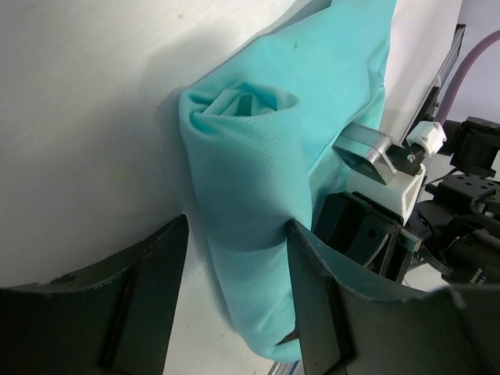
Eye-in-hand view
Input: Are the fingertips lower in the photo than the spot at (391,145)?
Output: Yes.
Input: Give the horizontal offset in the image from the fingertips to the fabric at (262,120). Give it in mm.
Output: 11 mm right.
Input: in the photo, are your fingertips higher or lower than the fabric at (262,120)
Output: The fingertips are lower in the photo.
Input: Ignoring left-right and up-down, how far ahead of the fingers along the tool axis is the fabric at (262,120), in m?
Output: 0.011 m from the fingertips.
